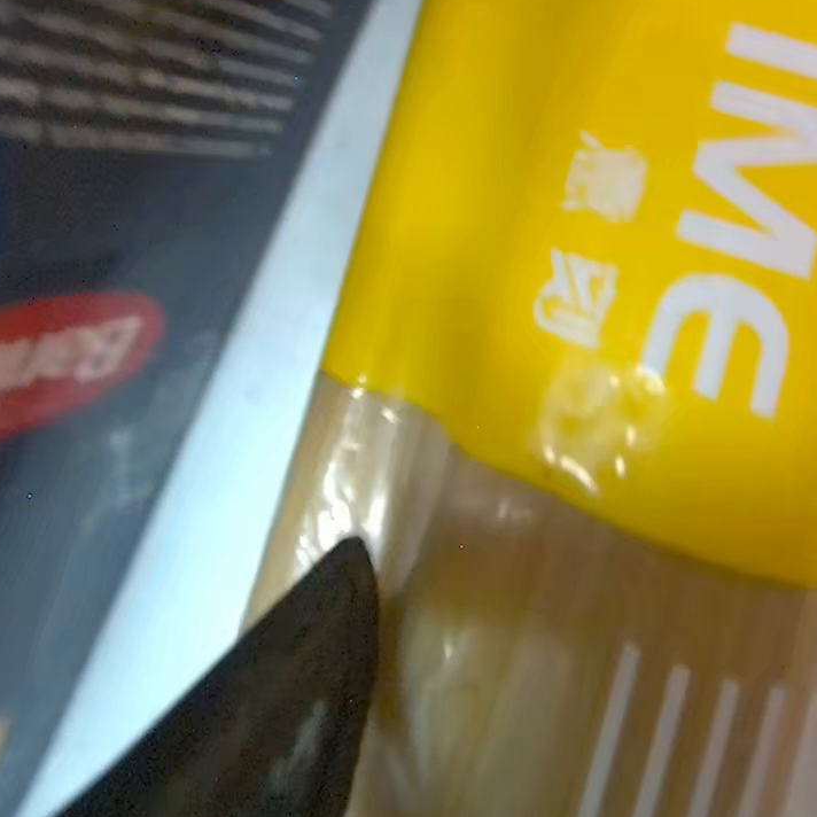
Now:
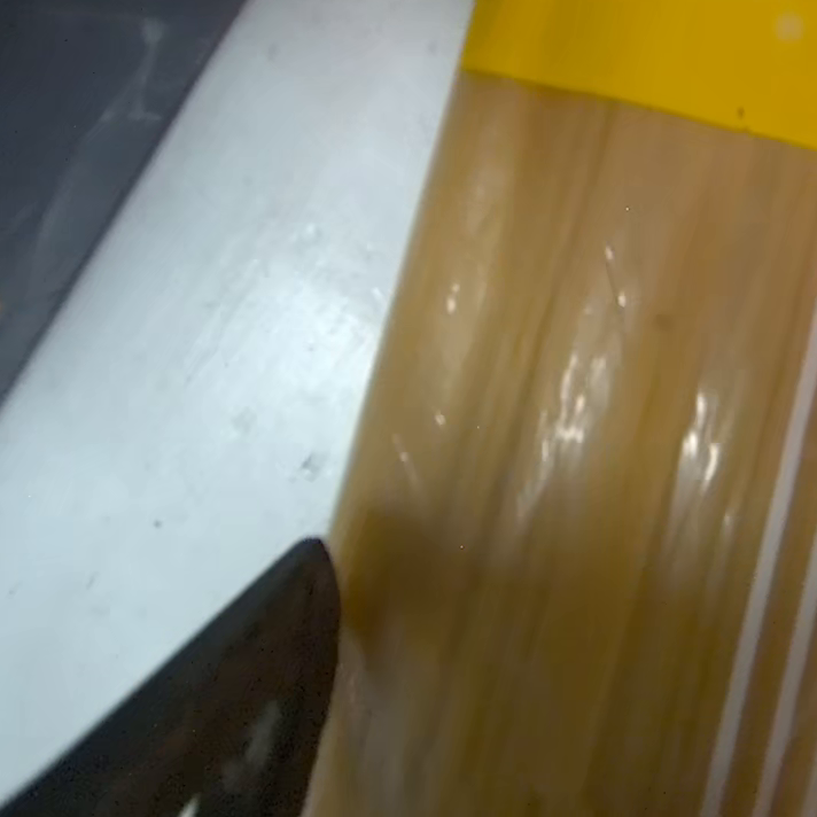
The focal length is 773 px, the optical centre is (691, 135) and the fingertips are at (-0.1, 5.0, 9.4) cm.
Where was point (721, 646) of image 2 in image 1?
out of view
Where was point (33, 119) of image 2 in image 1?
[4, 573]
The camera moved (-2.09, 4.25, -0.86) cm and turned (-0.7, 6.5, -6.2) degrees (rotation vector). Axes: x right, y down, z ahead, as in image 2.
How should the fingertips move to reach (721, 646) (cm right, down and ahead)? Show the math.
In image 1: out of view, so can't triangulate
Estimated depth ≈ 8.7 cm
Right of the camera ≈ 0.3 cm
Down from the camera ≈ 5.4 cm
From the fingertips = (right, down, depth) − fingertips = (0.3, 5.4, 8.7) − (-0.1, 5.0, 9.4) = (0.4, 0.4, -0.7) cm
Is that point where the fingertips would close? yes
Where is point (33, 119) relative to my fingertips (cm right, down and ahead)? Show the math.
In image 1: (4, 573)
Lens distortion: small
With the camera's turn undone = (4, 573) rotated by (0.7, -6.5, 6.2) degrees = (-216, 523)
Parallax in y = 523 − 119 = 404 px
Pixels from centre = 523 − 135 = 388 px
Depth = (focal length × move down − pixels from centre × move ahead) / parallax = (773 × 4.25 − 388 × (-0.86)) / 404 = (3285.25 − (-333.68)) / 404 = 3618.93 / 404 = 9.0 cm
Right of the camera = (x − centre x) × depth / focal length = (33 − 691) × 9.0 / 773 = -7.7 cm
Down from the camera = (y − centre y) × depth / focal length = (119 − 135) × 9.0 / 773 = -0.2 cm
From the fingertips = (right, down, depth) − fingertips = (-7.7, -0.2, 9.0) − (-0.1, 5.0, 9.4) = (-7.6, -5.2, -0.4) cm
Is that point where the fingertips would close? no
